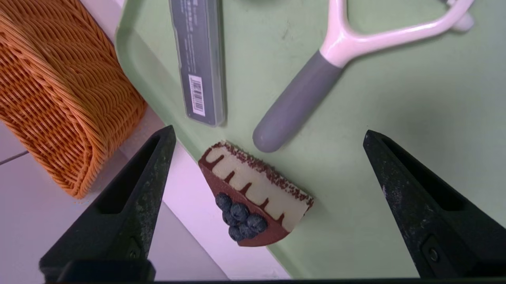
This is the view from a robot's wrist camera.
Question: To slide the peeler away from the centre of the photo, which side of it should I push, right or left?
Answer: Left

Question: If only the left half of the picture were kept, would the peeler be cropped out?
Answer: Yes

